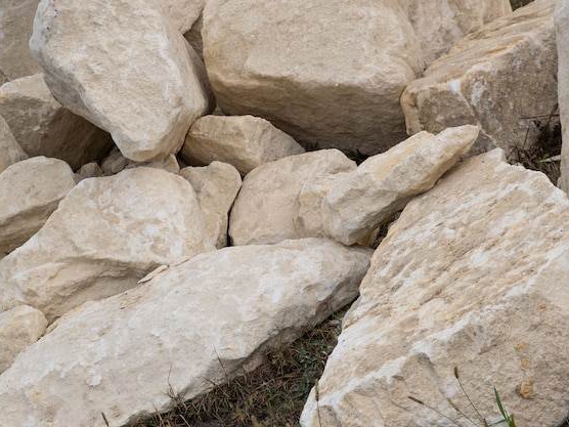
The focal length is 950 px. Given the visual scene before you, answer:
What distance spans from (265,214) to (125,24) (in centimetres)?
108

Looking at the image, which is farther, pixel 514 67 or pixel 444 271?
pixel 514 67

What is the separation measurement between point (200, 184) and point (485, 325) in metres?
2.22

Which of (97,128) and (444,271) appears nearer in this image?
(444,271)

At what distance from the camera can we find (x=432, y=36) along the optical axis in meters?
5.06

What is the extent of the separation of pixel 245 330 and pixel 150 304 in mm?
429

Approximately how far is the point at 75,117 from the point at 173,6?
2.72ft

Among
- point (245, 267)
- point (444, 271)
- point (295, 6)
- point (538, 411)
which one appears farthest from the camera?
point (295, 6)

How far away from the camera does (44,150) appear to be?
5.11 metres

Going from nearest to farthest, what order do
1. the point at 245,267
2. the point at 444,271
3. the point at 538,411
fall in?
the point at 538,411 < the point at 444,271 < the point at 245,267

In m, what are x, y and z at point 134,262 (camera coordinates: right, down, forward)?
(-0.65, 0.21, 4.13)

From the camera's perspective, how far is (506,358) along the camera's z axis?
2.70m

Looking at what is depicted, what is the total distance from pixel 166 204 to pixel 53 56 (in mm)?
812

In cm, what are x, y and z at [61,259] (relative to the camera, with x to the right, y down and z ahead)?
(-97, 20, 415)

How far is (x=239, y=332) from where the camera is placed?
3.62 meters

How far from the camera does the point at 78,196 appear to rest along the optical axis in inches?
170

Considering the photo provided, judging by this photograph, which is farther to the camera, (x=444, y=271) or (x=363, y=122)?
(x=363, y=122)

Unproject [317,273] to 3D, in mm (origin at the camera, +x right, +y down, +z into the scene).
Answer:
(133, 241, 3812)

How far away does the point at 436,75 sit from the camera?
4553 mm

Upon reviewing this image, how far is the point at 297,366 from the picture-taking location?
12.1 feet

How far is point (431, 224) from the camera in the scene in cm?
355

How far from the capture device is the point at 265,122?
4.76 meters

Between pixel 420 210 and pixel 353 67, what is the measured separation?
1080 mm
